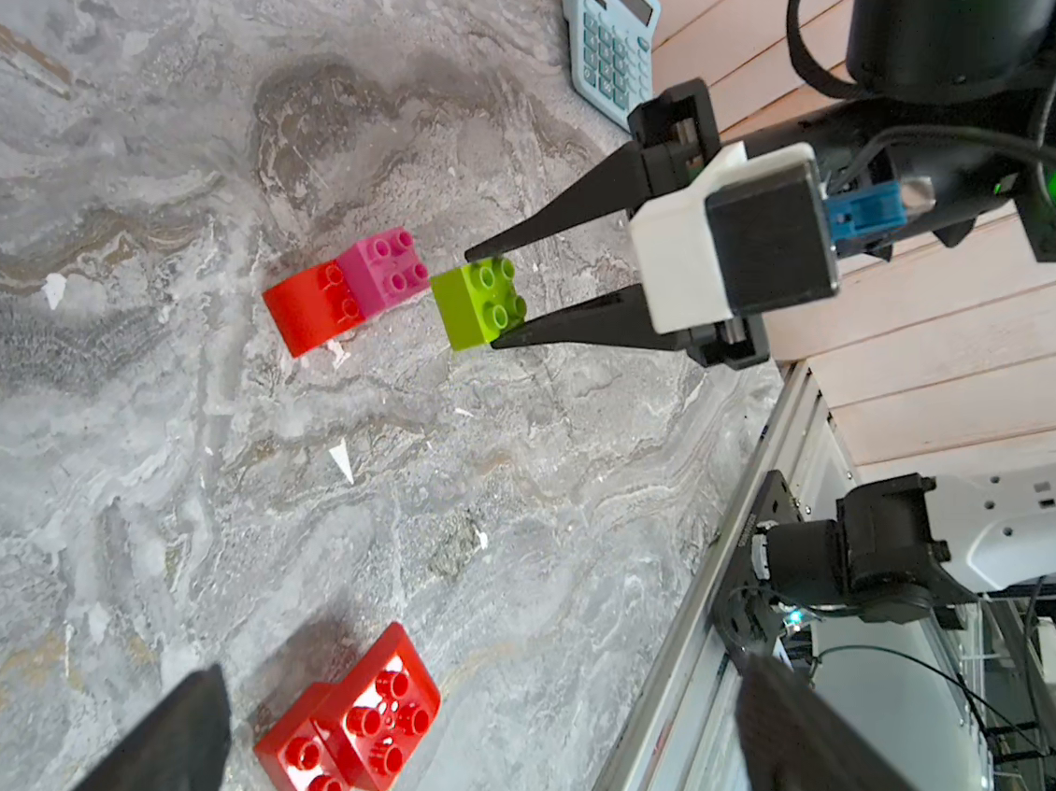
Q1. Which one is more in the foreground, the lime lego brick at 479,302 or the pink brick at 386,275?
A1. the lime lego brick

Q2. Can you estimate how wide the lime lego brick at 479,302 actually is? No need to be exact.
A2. 3 cm

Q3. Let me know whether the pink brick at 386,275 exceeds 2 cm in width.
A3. yes

